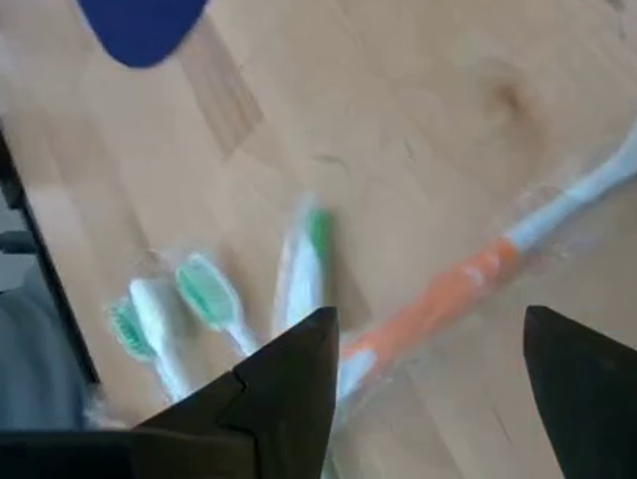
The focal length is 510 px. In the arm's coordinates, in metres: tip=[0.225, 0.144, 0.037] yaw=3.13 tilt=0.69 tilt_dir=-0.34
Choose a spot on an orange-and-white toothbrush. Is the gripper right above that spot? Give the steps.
Orange-and-white toothbrush: at (551, 223)
Going straight down, the gripper lands at: (492, 297)
Gap right in the picture: about 0.014 m
Gap up in the picture: about 0.020 m
Picture right, in the arm's axes = (cos(yaw), sin(yaw)) = (cos(3.13), sin(3.13)) = (-1.000, 0.012)
Picture up, in the arm's axes = (-sin(yaw), cos(yaw)) = (-0.012, -1.000)
Move = gap right * picture right + gap up * picture up = 0.014 * (-1.000, 0.012) + 0.020 * (-0.012, -1.000) = (-0.014, -0.020) m
New position = tip + move = (0.225, 0.144) + (-0.014, -0.020) = (0.211, 0.124) m
Distance to move = sqrt((-0.014)^2 + (-0.020)^2) = 0.024 m
Lined up (within 0.02 m)? 0.024 >= 0.02, so no
